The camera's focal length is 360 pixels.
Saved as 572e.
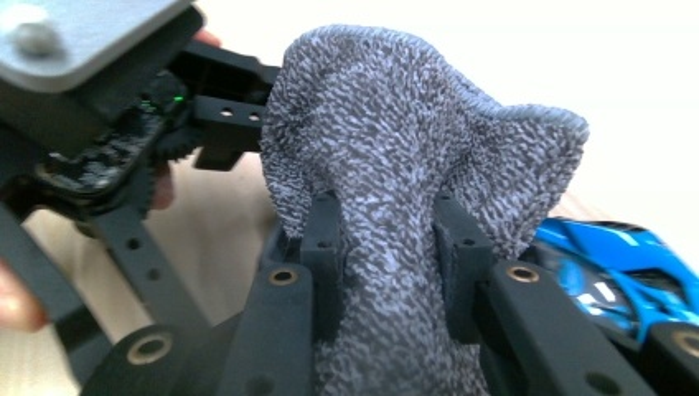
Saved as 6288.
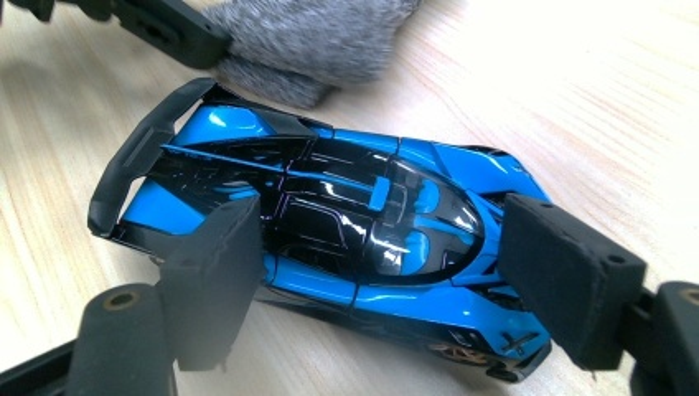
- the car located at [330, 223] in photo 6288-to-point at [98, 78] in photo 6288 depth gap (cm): 9.5
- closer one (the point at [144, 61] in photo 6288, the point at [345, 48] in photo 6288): point at [345, 48] in photo 6288
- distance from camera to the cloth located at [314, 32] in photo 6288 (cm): 14.8
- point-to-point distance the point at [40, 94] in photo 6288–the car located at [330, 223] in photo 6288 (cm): 19.5
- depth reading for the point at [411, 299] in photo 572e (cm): 7.5
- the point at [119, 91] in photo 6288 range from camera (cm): 18.9
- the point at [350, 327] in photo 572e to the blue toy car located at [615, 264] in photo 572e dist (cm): 9.7
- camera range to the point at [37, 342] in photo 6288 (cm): 12.0
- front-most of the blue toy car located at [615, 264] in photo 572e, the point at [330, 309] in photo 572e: point at [330, 309] in photo 572e
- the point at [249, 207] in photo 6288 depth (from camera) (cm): 8.3
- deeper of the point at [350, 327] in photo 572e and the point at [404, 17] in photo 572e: point at [404, 17] in photo 572e
